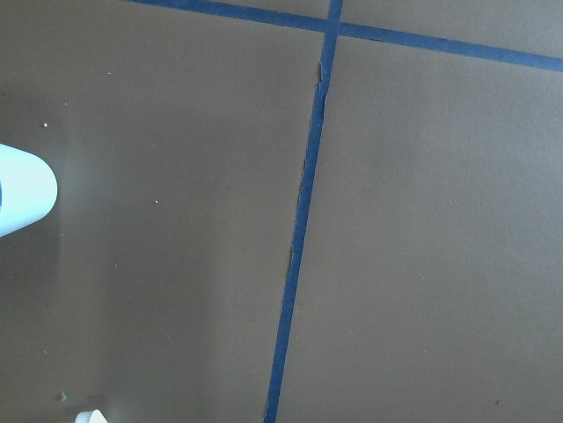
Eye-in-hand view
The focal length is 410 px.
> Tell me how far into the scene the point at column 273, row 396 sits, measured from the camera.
Roughly 34.9 centimeters from the viewpoint.
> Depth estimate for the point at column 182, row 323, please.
34.2 centimeters, roughly.
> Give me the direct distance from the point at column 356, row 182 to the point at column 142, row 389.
25.1 centimeters or so.
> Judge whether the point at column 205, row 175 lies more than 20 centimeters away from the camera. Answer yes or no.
yes
